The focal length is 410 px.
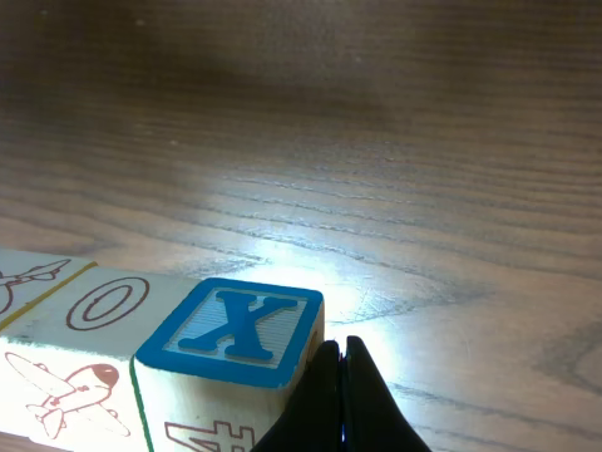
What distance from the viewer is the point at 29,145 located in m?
0.226

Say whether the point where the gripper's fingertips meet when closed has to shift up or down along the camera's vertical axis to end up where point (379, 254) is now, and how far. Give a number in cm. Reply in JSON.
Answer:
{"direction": "up", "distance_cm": 2.1}

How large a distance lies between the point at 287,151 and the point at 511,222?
0.364 feet

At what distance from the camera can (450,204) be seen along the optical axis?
0.187m

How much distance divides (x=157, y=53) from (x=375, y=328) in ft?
0.570

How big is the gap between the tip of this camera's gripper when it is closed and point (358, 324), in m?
0.118

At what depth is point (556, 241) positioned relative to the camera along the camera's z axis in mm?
181

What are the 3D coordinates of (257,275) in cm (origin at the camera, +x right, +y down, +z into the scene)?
(-2.2, 2.6, 21.5)

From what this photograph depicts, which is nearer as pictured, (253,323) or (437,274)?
(253,323)

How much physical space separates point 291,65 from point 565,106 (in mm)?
124

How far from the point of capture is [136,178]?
217 mm

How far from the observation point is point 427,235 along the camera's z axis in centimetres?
19.3

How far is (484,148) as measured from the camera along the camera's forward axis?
17.9 cm

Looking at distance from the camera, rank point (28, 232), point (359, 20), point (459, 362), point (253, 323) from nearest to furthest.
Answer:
point (253, 323)
point (359, 20)
point (459, 362)
point (28, 232)

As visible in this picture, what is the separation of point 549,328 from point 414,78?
13.7 centimetres

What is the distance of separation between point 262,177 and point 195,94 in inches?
2.03

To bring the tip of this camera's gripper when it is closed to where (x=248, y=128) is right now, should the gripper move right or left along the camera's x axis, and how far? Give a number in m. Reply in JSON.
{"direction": "left", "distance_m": 0.032}

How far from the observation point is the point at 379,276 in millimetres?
201

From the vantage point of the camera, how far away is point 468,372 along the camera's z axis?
0.202 meters

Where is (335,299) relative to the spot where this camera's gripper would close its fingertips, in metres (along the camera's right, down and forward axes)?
(0.011, 0.003, 0.114)

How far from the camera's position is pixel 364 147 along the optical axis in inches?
7.48

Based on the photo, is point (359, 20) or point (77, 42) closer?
point (359, 20)

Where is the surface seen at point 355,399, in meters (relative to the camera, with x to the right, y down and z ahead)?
(0.009, 0.028, 0.065)

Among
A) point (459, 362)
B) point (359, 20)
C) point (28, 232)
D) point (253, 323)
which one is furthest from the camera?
point (28, 232)

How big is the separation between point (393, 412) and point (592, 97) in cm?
17.6

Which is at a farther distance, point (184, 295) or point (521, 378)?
point (521, 378)

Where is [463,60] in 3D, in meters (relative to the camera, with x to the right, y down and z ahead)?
(0.072, -0.073, 0.174)
